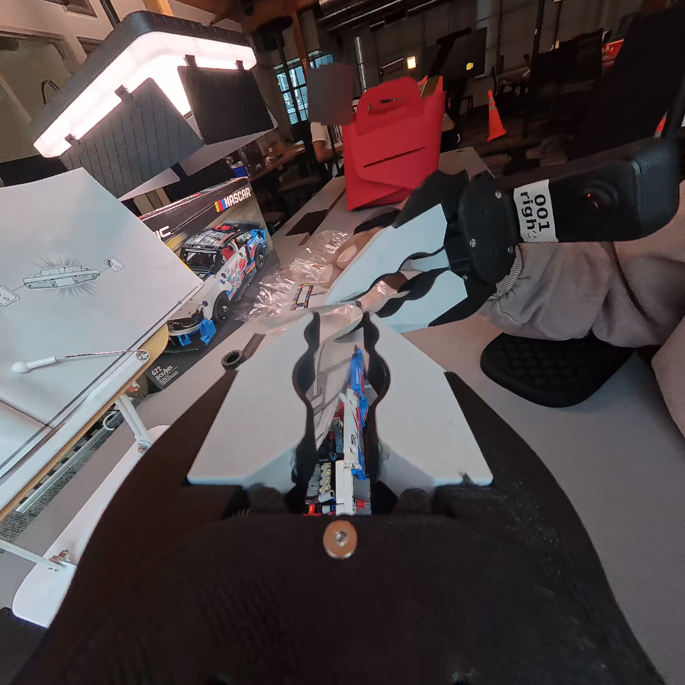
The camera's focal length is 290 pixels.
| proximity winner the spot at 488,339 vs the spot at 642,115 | the spot at 488,339 |
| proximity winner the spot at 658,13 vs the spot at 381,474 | the spot at 381,474 |
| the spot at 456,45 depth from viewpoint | 4505 mm |
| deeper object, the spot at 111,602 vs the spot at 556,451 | the spot at 556,451 |
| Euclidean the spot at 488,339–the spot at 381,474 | 427 mm |
